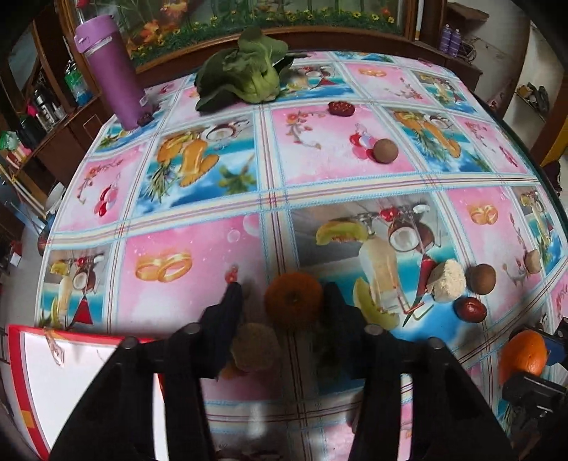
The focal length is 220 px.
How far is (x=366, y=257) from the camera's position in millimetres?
134

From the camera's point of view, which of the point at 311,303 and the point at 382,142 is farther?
the point at 382,142

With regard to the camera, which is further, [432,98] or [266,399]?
[432,98]

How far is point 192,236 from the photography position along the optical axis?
0.500 ft

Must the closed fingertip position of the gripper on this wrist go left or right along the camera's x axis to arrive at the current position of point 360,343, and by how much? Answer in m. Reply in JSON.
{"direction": "right", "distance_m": 0.030}

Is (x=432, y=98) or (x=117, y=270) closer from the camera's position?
(x=117, y=270)

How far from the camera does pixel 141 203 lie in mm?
175

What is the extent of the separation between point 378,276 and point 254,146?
0.155 meters

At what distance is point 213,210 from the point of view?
16.1 centimetres

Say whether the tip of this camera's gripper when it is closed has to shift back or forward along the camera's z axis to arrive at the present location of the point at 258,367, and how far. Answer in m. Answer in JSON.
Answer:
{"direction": "back", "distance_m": 0.038}

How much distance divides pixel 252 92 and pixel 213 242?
0.187 metres

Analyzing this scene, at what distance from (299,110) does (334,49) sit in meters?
0.263

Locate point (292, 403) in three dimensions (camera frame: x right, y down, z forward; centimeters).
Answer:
(0.6, 9.6, 9.6)

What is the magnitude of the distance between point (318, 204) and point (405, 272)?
0.259 feet

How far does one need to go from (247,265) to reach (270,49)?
0.247m

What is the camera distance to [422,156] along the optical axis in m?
0.176

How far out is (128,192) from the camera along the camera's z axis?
0.610 feet

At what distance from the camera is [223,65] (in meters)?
0.170

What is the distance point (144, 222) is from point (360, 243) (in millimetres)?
175

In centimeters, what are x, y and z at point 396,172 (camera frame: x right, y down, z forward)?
(10.0, -5.3, 16.7)

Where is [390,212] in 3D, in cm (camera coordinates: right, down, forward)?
(8.1, -1.6, 14.8)

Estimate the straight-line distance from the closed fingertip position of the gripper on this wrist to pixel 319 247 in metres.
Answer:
0.037

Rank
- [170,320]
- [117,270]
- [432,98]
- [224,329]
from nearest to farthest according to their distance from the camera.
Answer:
1. [224,329]
2. [170,320]
3. [117,270]
4. [432,98]

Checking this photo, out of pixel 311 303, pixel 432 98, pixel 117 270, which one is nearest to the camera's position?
pixel 311 303

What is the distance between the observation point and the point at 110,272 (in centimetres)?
14.3

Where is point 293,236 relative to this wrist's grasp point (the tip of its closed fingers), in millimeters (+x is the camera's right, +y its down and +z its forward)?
(8, -33, 15)

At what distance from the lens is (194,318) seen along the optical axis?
124 millimetres
